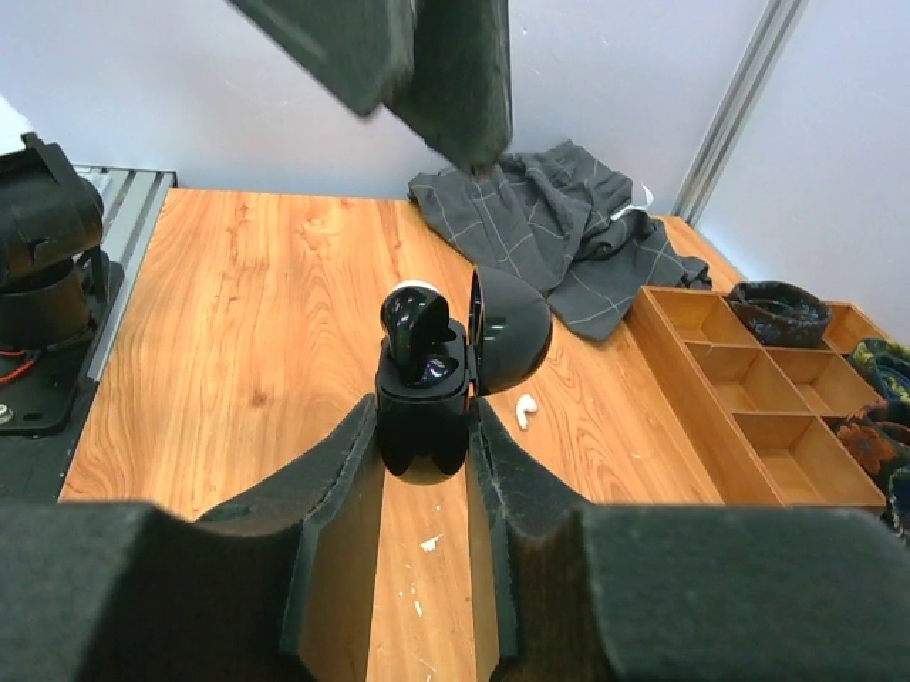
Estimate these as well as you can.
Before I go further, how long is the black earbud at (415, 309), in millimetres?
24 millimetres
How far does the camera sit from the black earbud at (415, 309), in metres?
0.120 metres
